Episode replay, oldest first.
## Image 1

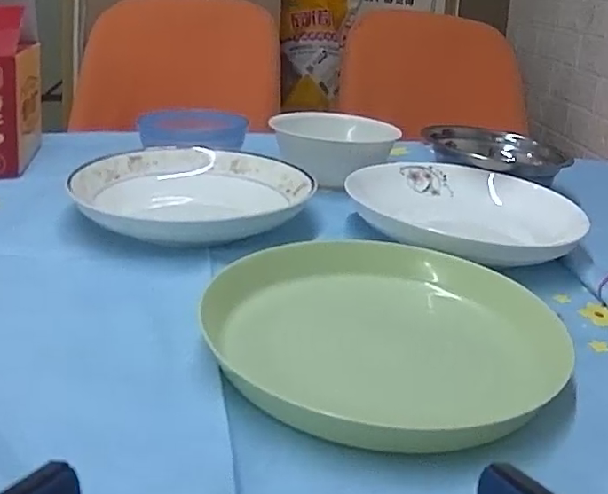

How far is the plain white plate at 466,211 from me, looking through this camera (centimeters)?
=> 52.0
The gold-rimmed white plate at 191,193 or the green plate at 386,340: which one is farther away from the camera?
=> gold-rimmed white plate
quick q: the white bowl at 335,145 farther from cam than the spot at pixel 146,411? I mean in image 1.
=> yes
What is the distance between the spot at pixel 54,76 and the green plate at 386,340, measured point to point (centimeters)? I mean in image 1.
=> 149.3
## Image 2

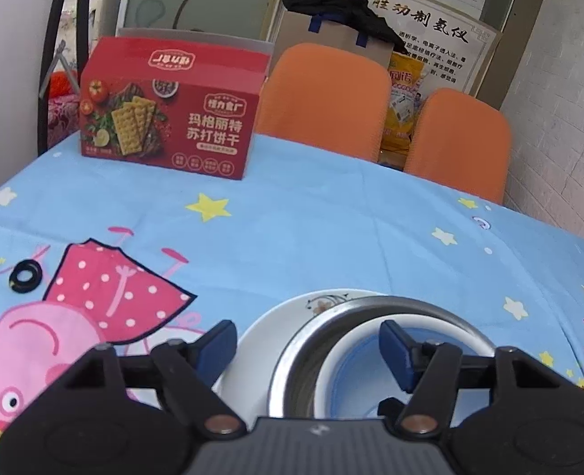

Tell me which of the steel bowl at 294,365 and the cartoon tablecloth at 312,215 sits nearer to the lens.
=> steel bowl
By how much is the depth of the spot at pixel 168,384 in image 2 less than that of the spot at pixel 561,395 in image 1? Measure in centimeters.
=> 21.8
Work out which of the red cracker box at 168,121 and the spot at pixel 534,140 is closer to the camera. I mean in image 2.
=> red cracker box at 168,121
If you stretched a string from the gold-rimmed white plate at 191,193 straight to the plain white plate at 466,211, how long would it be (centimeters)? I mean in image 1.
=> 21.6
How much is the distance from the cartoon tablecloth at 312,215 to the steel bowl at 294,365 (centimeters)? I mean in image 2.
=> 24.9
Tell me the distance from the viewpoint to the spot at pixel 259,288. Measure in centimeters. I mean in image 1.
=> 36.2
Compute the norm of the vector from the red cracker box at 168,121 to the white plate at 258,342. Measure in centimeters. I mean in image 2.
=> 29.5
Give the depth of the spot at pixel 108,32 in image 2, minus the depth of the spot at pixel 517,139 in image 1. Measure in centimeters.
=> 61.1
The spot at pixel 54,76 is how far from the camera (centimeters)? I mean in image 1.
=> 156.8
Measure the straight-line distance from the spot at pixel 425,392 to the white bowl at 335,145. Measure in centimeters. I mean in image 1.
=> 28.2
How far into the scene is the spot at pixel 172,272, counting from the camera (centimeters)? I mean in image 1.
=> 38.0
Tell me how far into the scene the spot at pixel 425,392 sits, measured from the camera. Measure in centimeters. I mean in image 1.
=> 28.7
